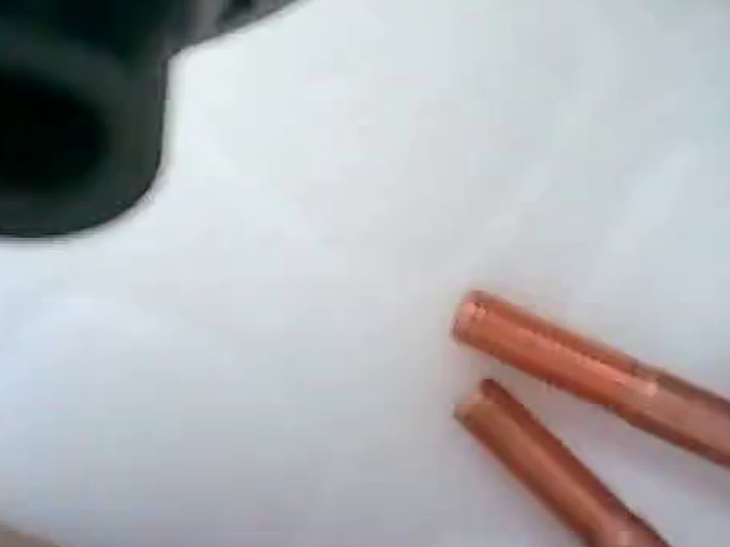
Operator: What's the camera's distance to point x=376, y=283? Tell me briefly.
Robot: 24.8 cm from the camera.
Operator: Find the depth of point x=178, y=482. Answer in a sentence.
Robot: It's about 23.8 cm away.
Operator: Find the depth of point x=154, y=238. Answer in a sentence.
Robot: I'd say 24.0 cm.
